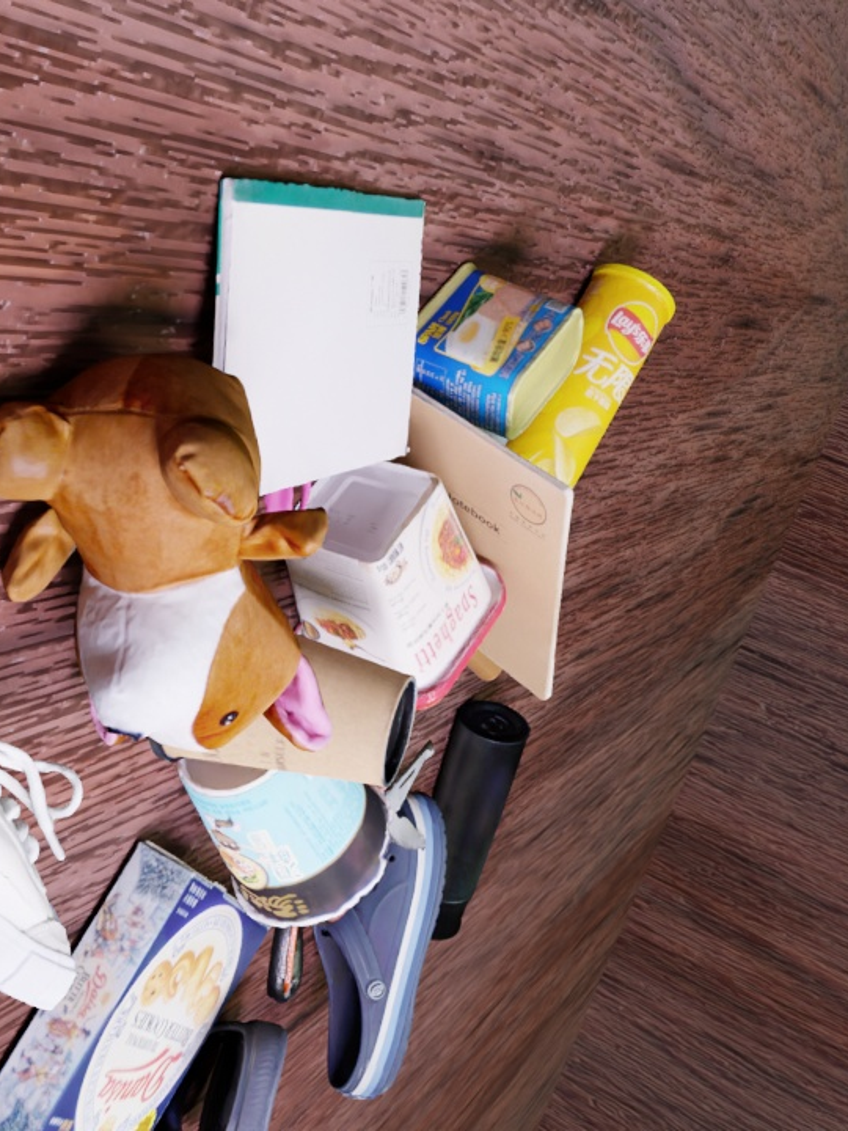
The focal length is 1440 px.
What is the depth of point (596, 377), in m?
1.079
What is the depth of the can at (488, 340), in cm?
90.2
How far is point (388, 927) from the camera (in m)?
1.142
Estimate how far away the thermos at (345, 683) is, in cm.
76.9
